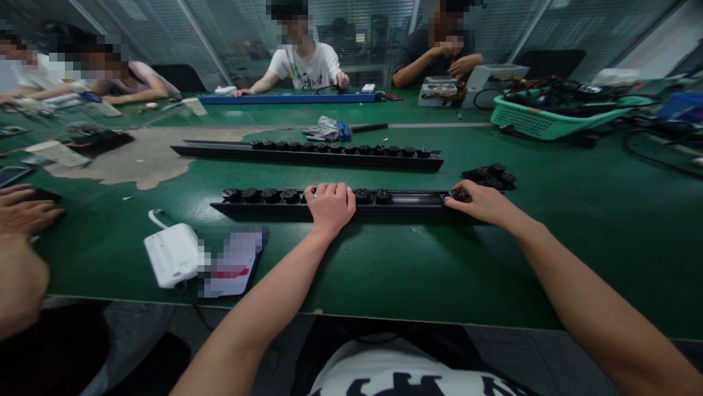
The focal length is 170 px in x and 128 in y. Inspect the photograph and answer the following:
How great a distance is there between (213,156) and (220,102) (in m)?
0.717

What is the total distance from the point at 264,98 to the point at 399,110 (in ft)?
2.431

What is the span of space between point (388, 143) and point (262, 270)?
0.616m

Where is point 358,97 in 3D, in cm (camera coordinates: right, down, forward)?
(2.5, -76.3, 92.8)

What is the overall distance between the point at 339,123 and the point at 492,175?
0.574m

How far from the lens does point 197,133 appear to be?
0.733 m

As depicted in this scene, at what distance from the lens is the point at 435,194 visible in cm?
38.2

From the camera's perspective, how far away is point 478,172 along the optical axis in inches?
16.75

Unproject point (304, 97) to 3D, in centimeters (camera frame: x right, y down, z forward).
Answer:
(-26.9, -76.3, 93.0)

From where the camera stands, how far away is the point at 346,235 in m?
0.340

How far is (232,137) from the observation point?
70.0cm

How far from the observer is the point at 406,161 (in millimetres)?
495

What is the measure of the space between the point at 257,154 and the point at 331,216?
461mm

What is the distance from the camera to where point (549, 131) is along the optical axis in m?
0.549

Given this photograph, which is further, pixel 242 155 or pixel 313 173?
pixel 242 155

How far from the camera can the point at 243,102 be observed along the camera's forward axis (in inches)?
37.66

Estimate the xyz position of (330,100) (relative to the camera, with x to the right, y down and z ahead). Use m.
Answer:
(-0.130, -0.754, 0.942)

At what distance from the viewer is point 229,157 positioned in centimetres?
56.8

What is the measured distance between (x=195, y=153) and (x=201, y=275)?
596mm
